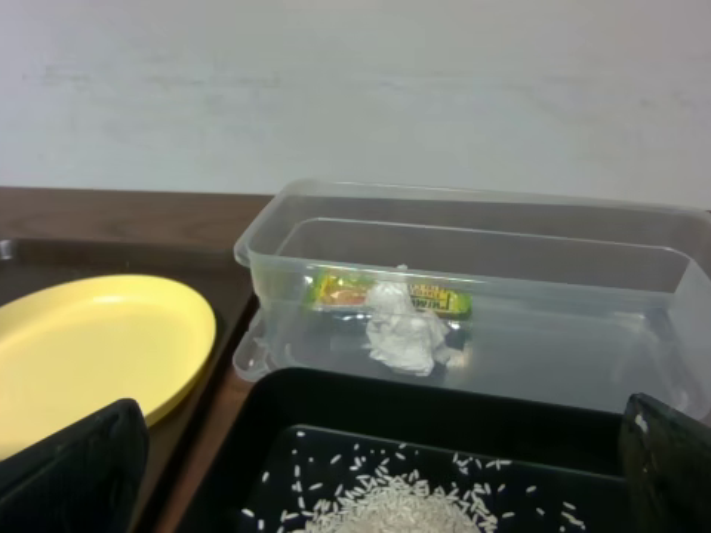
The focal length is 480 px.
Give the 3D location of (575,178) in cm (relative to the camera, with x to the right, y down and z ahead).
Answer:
(26.5, -10.6, 56.6)

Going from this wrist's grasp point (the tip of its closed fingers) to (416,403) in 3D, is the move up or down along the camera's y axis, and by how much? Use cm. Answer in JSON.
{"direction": "down", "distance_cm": 4.4}

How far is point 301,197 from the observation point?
0.365 m

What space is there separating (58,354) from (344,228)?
0.230 metres

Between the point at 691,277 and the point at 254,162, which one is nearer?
the point at 691,277

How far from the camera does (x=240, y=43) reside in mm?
528

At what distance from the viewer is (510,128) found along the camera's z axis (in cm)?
54.4

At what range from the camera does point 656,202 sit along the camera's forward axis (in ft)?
1.875

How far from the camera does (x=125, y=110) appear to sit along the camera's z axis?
58.1 cm

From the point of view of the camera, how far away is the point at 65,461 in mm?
74

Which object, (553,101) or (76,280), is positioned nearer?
(76,280)

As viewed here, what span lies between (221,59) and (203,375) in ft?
1.215

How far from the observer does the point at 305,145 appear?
1.907ft

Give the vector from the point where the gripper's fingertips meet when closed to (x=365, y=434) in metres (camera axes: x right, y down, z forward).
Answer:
(0.003, 0.067, 0.196)

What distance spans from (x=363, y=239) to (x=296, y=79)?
253 mm

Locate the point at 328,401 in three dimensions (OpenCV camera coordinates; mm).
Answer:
(-16, 81, 288)

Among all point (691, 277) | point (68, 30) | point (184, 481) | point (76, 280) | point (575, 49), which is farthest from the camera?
point (68, 30)

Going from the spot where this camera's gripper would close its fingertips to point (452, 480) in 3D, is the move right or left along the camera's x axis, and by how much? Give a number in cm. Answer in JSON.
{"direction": "right", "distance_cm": 5.0}

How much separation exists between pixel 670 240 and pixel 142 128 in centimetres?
56.9

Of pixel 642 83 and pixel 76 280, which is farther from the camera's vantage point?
pixel 642 83

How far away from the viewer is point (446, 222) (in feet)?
1.241

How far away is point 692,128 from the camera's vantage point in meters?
0.523

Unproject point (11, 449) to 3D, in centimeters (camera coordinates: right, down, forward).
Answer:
(-20.1, 10.7, 28.6)

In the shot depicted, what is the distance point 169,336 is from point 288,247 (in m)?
0.117

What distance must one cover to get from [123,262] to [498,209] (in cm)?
35.0

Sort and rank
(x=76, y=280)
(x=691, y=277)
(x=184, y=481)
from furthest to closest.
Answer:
(x=76, y=280) → (x=691, y=277) → (x=184, y=481)

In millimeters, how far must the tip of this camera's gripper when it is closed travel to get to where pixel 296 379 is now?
197
